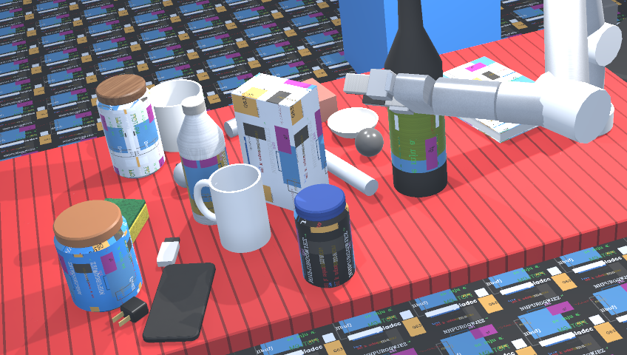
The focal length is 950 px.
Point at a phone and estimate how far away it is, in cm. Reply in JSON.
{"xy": [180, 303], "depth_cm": 116.7}
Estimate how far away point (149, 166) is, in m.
1.430
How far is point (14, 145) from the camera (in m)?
3.087
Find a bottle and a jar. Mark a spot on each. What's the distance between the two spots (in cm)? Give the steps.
Bottle: at (200, 151), depth ~ 125.1 cm
Jar: at (97, 255), depth ~ 113.1 cm
Difference across the image ~ 16.7 cm
Depth difference = 125.1 - 113.1 = 12.0 cm
Distance = sqrt(difference across the image**2 + depth difference**2) = sqrt(16.7**2 + 12.0**2) = 20.6 cm
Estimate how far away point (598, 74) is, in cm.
135.1
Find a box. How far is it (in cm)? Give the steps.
Location: (281, 135)
Opposite edges: (241, 148), (323, 134)
Span in pixels = sqrt((323 - 241)**2 + (148 - 134)**2) = 83 px
Real span ~ 11.5 cm
Distance = focal length * real span / span in pixels = 950 * 11.5 / 83 = 131.6 cm
